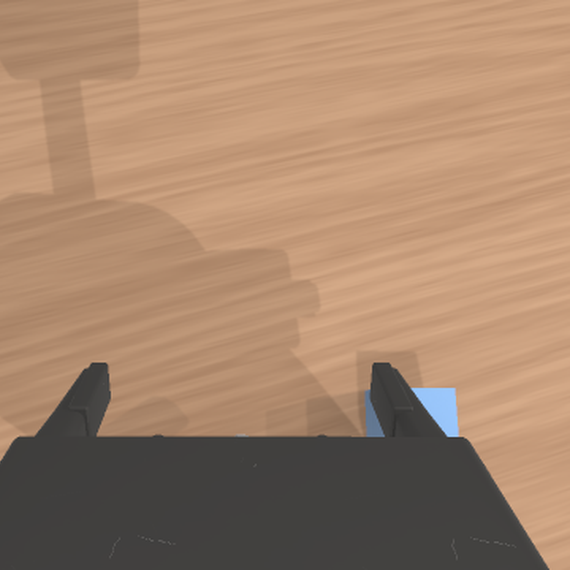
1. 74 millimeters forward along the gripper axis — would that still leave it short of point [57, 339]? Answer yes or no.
no
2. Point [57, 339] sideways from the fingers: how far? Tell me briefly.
Laterally, point [57, 339] lies away from the gripper tips by 67 millimeters to the left.
